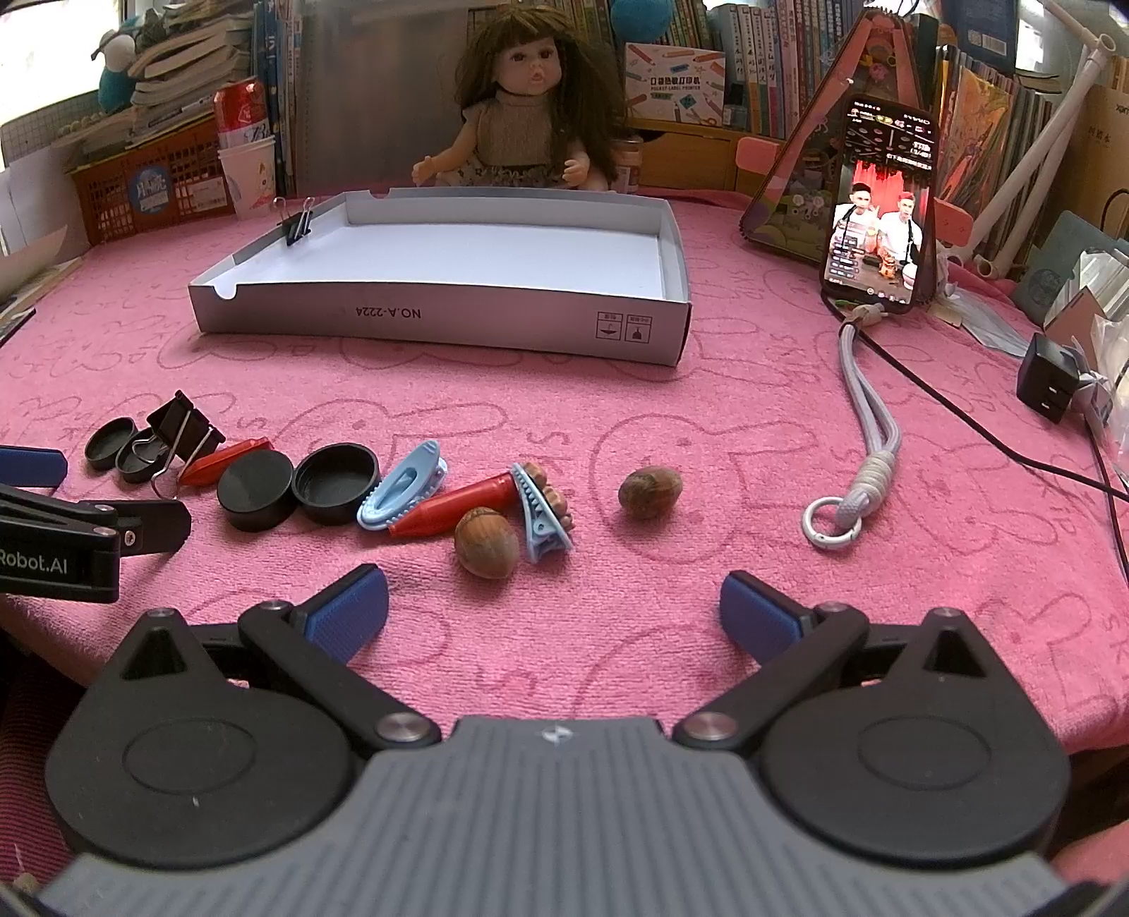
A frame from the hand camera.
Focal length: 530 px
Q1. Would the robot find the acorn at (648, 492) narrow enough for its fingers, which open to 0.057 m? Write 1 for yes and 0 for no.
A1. 1

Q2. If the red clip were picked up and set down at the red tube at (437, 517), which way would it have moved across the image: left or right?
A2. right

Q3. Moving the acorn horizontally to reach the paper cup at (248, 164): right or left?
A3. left

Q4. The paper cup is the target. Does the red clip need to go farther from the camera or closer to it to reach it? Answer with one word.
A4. farther

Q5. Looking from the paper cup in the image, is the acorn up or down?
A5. down

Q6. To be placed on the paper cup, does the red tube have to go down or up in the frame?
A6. up

